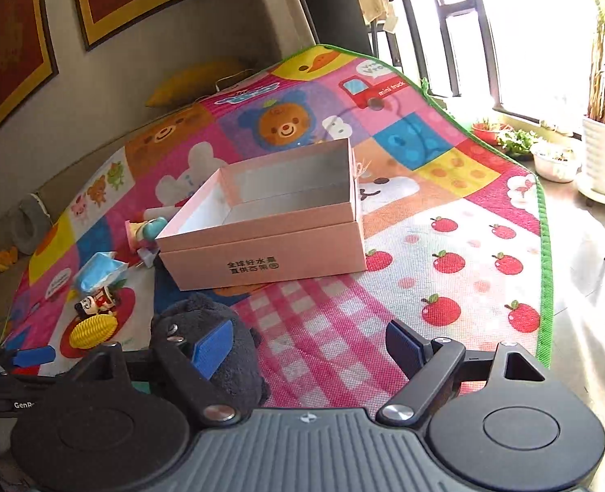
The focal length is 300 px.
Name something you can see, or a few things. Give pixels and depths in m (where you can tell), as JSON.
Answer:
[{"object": "black plush", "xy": [241, 361]}, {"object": "open pink box", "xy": [262, 242], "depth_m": 0.260}, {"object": "patterned mat", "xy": [445, 262], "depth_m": 0.244}]

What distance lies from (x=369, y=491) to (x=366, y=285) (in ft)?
0.711

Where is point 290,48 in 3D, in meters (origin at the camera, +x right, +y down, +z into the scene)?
(-0.033, -0.500, 0.650)

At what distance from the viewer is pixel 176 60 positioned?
42.86 inches

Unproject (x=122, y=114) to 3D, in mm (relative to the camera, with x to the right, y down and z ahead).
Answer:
(-844, -621, 1147)

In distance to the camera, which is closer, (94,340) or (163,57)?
(94,340)

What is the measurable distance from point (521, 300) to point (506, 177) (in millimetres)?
249

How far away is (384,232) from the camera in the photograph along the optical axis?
12.02 inches

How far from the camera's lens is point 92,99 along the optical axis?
1088mm

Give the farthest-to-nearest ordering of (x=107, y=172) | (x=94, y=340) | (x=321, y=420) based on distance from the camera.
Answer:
(x=107, y=172) > (x=94, y=340) > (x=321, y=420)

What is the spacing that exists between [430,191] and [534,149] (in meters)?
1.646

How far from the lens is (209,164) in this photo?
0.488 meters

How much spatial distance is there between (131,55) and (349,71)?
1.169 metres

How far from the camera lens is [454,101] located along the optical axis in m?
2.101

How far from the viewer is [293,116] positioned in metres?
0.479

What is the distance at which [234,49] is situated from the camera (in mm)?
1099

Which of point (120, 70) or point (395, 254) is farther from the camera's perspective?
point (120, 70)

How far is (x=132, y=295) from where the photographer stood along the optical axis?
33.8 centimetres
